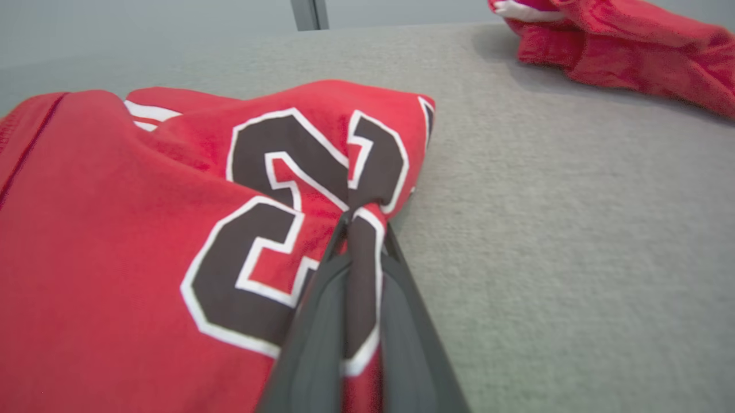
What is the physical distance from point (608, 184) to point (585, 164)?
1.5cm

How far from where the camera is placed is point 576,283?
4.08 inches

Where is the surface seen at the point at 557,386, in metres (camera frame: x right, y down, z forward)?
(0.061, 0.058, 0.086)

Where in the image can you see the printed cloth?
(362,275)

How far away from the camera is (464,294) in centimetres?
10.3

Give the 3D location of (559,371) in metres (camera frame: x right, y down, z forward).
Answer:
(0.063, 0.055, 0.088)

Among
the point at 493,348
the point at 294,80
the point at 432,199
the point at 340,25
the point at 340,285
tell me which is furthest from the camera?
the point at 340,25

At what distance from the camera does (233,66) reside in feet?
0.749

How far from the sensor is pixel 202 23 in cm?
54.7

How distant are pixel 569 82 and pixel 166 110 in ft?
0.829

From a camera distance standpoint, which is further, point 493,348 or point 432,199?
point 432,199

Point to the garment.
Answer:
(115, 241)

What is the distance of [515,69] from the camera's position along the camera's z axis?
0.198 metres

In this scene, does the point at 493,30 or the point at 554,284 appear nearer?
the point at 554,284

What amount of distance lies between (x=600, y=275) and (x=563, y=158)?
6.4 cm

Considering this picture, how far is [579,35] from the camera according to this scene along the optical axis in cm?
17.2

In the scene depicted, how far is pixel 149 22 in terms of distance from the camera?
0.550 metres

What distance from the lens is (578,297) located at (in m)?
0.101

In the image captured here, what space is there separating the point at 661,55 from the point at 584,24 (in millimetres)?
51
